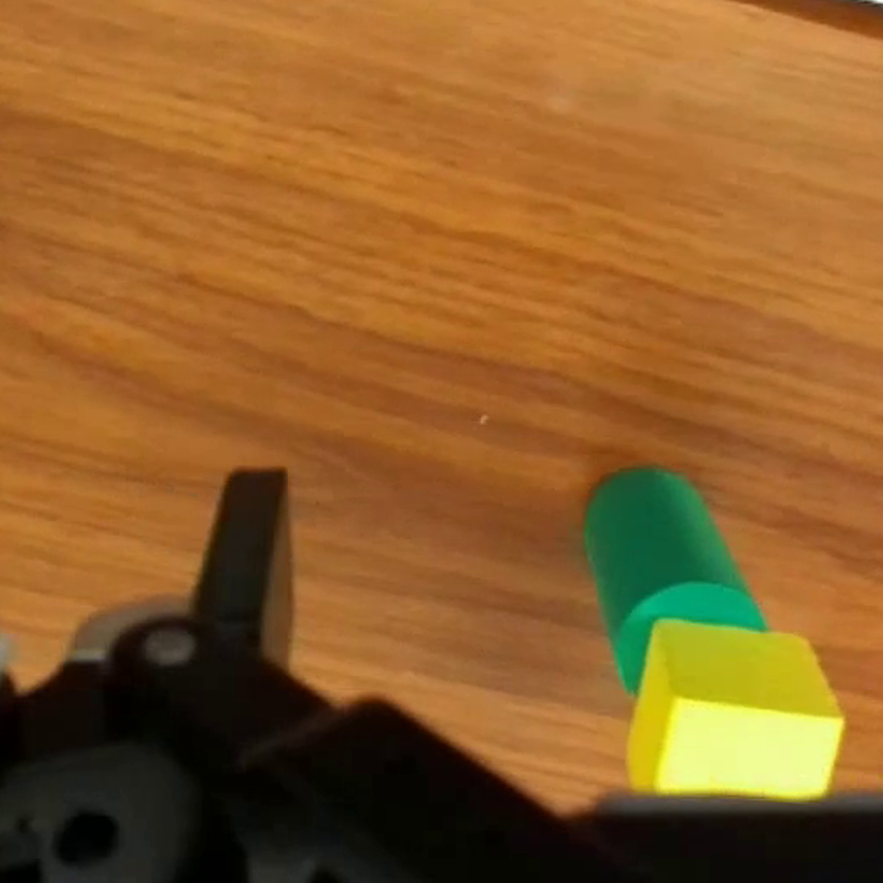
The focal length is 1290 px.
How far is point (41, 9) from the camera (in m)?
0.28
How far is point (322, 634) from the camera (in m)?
0.32
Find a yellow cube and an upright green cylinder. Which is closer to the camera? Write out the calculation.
Yellow cube: pixel (745, 720), depth ≈ 22.1 cm
Upright green cylinder: pixel (657, 545), depth ≈ 26.6 cm
Comparison: 22.1 < 26.6
Answer: yellow cube
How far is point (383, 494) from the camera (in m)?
0.31
